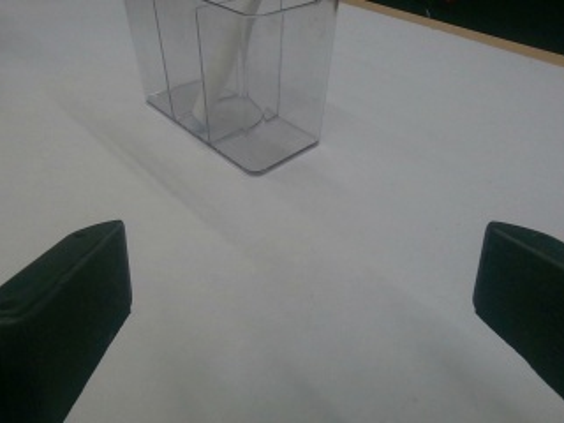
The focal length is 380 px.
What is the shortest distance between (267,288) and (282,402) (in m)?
0.05

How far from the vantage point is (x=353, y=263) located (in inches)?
6.99

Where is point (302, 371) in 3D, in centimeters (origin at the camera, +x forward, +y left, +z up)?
(13.8, -0.7, -5.7)

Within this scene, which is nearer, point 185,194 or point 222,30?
point 222,30

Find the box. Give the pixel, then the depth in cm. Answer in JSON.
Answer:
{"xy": [233, 73], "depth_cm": 18.6}

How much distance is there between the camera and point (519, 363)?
0.485ft

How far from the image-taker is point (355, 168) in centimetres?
23.3

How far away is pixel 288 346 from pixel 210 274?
0.153 ft

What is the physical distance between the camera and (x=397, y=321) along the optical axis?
0.16 metres

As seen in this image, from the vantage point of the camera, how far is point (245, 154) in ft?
0.72

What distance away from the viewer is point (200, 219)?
0.628 ft

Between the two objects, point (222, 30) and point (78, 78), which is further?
point (78, 78)

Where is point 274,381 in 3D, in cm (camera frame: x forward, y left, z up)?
(13.4, 0.3, -6.0)

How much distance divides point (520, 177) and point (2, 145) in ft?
1.05

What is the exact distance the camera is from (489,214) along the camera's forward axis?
21.0 centimetres

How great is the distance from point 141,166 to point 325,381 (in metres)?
0.16

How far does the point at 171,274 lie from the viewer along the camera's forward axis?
6.51 inches

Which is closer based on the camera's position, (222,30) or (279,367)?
(279,367)
